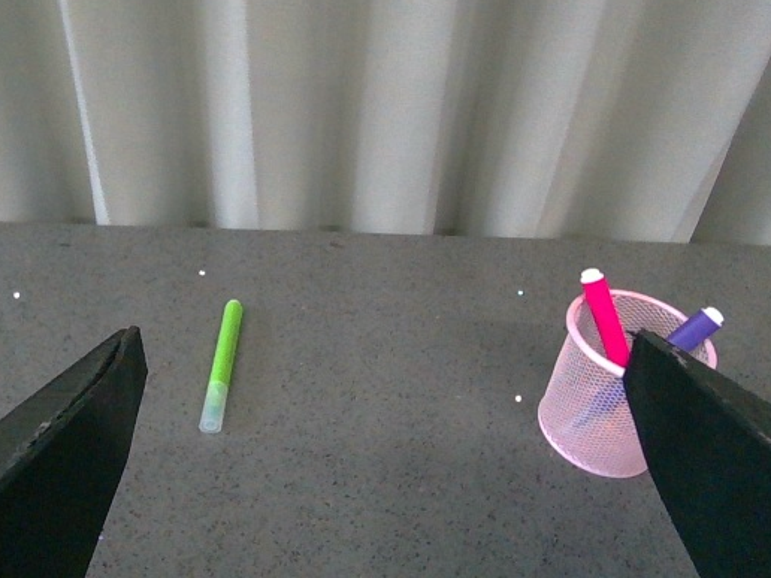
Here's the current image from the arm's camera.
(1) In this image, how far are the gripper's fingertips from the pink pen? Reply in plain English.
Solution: roughly 29.7 cm
